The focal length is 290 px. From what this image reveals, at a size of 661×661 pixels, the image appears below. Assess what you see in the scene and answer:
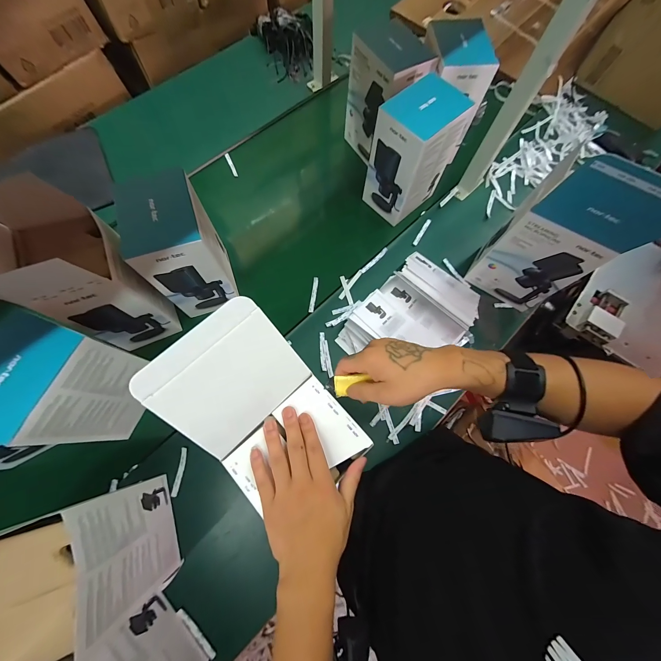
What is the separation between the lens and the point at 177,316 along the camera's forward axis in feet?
2.05

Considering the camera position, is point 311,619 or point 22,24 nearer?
point 311,619

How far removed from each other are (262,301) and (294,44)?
786 mm

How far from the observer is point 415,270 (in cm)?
62.4

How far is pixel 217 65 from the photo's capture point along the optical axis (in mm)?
938

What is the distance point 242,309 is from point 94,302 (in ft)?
0.99

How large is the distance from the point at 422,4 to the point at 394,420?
1.35 m

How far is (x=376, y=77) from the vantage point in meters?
0.60

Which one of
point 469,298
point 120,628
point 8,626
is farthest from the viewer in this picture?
point 469,298

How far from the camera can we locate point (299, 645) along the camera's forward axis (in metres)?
0.26

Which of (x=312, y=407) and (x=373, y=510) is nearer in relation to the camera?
(x=312, y=407)

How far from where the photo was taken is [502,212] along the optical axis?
2.415ft

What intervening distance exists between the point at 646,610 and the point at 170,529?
0.58 metres

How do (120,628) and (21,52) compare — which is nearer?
(120,628)

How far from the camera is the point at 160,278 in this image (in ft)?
1.60

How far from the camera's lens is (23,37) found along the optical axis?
0.67 m

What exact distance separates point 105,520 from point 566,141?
4.250 feet

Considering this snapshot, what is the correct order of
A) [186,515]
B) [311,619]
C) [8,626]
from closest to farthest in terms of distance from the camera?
[311,619] < [8,626] < [186,515]

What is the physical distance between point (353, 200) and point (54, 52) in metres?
0.83

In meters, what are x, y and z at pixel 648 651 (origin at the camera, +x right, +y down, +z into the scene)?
(0.162, 0.163, 0.146)

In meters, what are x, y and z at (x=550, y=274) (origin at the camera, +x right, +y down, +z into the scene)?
(0.411, -0.105, 0.538)

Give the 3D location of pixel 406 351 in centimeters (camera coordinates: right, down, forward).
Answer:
(8.4, 2.3, 32.0)

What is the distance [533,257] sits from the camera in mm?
526
